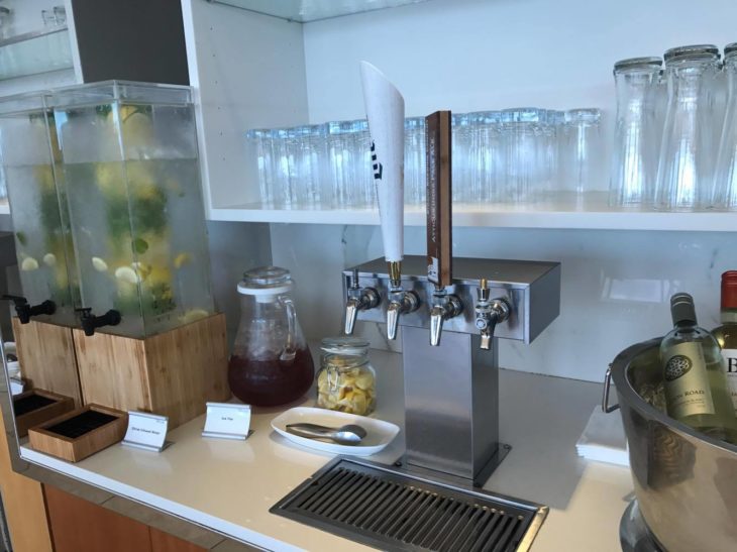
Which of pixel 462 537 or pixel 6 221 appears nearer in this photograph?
pixel 462 537

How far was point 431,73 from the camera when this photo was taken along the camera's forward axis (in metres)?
1.45

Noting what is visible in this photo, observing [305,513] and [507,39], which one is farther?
[507,39]

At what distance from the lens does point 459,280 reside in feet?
3.14

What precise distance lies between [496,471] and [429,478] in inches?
4.8

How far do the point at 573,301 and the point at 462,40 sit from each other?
64 cm

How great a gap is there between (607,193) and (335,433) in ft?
2.40

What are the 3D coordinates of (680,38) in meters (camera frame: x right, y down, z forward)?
(0.60, -0.46, 1.17)

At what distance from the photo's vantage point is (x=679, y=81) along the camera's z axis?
919mm

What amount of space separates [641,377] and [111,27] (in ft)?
4.67

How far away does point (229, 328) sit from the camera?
166 cm

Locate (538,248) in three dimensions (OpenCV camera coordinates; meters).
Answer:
(0.39, -0.06, 1.39)

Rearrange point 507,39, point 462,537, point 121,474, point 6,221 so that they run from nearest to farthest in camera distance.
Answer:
point 462,537
point 121,474
point 507,39
point 6,221

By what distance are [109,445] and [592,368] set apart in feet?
3.46

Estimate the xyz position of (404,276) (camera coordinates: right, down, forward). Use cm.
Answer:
(6, 0, 101)

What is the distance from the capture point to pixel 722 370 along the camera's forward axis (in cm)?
88

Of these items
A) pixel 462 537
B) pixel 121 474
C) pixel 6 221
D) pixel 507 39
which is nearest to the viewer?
pixel 462 537

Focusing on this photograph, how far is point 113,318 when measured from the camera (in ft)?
4.20

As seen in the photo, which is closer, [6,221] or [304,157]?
[304,157]

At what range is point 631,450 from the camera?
2.52ft

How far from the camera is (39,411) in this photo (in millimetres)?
1367

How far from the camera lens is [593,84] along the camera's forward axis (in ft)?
4.15

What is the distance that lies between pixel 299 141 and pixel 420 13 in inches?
17.0
